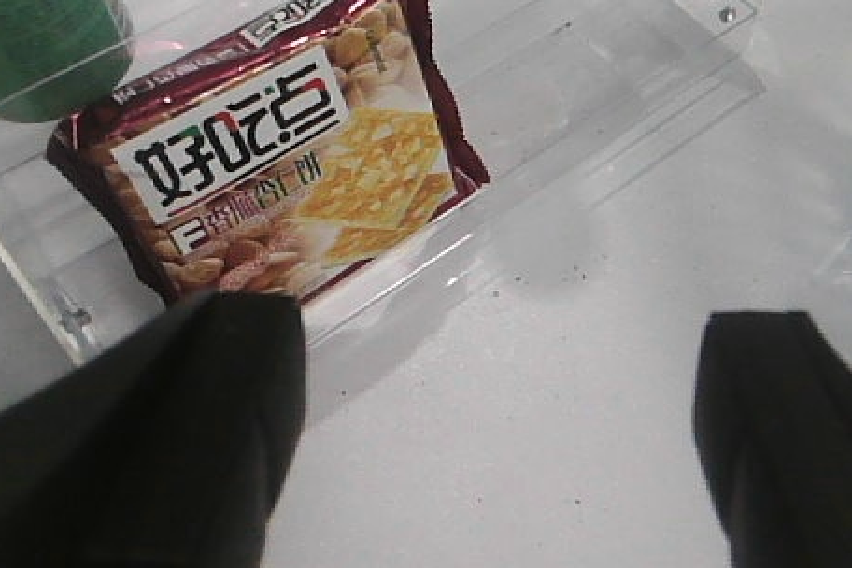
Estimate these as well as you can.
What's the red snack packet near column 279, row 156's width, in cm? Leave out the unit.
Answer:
13.8
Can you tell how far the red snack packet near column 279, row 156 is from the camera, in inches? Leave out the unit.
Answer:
13.4
